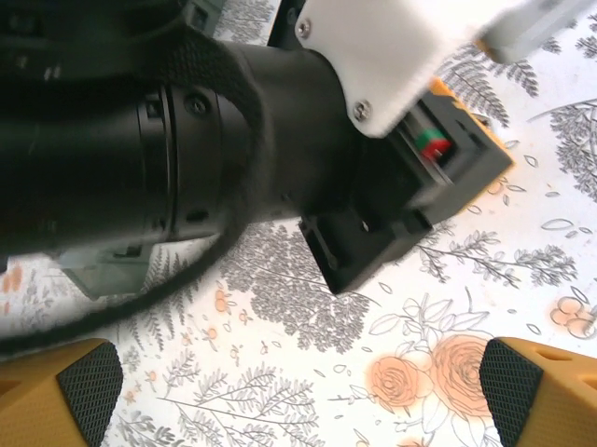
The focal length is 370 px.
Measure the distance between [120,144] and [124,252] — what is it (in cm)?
26.1

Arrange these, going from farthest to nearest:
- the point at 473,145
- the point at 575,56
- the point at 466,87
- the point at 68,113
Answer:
the point at 466,87, the point at 575,56, the point at 473,145, the point at 68,113

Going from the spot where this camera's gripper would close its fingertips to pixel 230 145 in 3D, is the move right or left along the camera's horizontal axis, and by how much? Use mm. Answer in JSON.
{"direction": "left", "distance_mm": 17}

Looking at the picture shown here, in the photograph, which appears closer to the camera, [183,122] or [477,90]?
[183,122]

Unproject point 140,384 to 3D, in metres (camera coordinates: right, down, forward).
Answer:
(-0.146, 0.148, 0.334)

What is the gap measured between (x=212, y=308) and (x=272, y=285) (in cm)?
6.4

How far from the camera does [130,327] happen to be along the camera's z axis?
13.89 inches

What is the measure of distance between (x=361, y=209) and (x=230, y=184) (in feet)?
0.145

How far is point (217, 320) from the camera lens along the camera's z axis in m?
0.283

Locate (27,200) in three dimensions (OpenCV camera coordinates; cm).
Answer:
(-5.3, -0.4, 7.1)

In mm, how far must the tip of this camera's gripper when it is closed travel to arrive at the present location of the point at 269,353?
169

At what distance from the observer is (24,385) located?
68 mm

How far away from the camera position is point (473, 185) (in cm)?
12.9

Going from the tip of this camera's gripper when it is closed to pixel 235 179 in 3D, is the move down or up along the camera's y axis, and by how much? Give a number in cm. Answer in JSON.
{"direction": "up", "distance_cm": 4.5}

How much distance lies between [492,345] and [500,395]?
0.011m

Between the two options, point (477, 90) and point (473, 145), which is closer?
point (473, 145)

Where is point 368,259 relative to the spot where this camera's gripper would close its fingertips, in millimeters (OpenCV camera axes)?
(22, -22, 24)

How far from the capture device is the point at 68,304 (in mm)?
431

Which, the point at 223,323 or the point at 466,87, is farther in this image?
the point at 223,323

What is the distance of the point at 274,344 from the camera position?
24.9 centimetres

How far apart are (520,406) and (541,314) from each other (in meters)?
0.104

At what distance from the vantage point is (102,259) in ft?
0.980

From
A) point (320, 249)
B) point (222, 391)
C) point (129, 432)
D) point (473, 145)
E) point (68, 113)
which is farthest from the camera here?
point (129, 432)

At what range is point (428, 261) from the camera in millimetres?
195

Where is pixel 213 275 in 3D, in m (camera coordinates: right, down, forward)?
(-0.068, 0.042, 0.291)

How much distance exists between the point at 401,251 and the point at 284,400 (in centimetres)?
16.8

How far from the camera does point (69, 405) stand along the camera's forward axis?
7.5 cm
